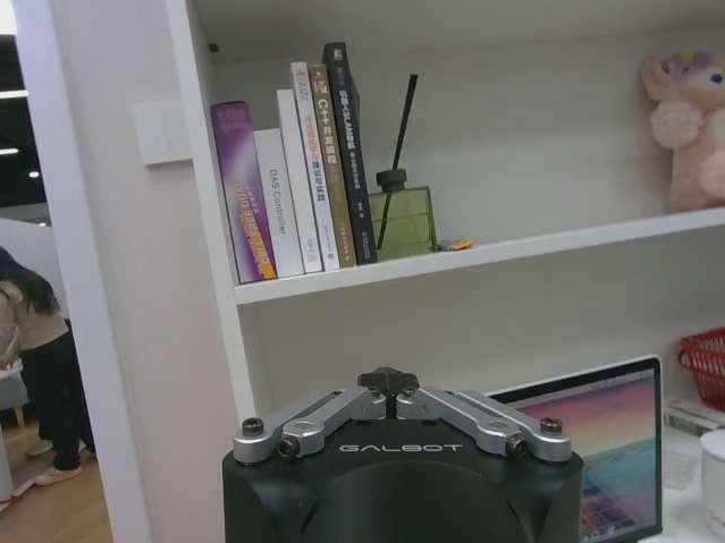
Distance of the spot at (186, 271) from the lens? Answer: 67.5 centimetres
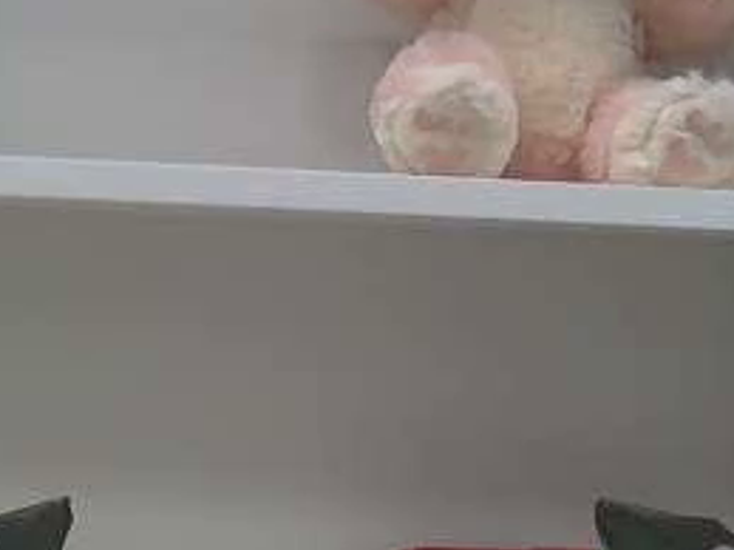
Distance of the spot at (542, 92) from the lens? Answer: 60.1 centimetres
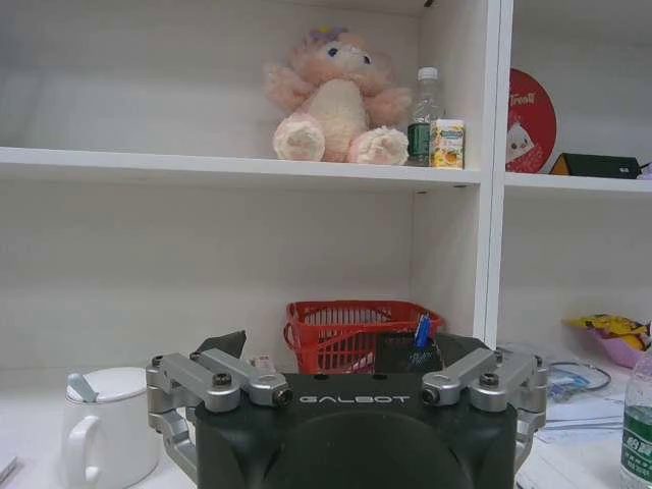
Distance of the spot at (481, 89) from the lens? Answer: 55.9 centimetres
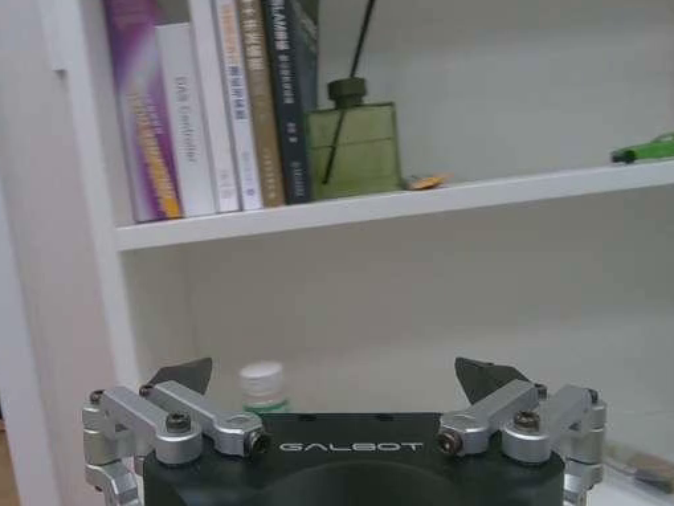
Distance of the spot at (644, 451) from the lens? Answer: 61.9 centimetres
